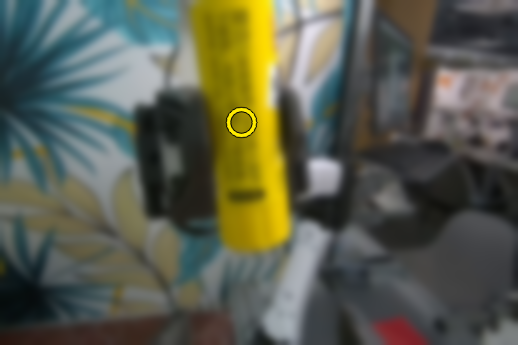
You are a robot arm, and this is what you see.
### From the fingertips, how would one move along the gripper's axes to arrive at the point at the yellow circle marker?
left 0.6cm, up 6.3cm and forward 1.0cm

